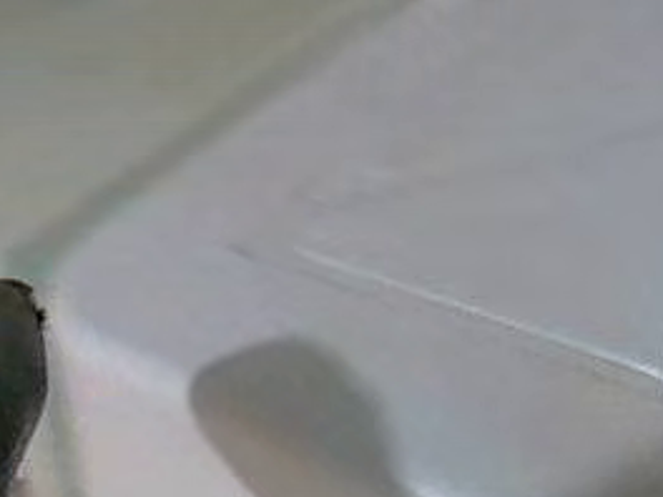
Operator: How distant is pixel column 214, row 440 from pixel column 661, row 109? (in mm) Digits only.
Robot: 127
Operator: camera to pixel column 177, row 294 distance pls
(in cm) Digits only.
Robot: 17.8
